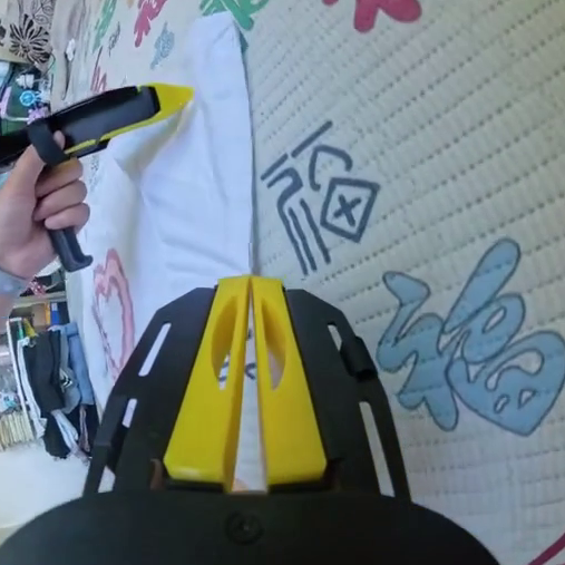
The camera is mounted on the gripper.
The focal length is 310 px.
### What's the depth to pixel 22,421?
1.78 m.

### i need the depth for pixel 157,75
0.26 m.

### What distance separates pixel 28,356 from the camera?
0.78 m.

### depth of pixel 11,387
1.98 m.

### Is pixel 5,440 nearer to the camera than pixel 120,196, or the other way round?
Pixel 120,196.

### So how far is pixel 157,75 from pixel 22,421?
2.77 m.

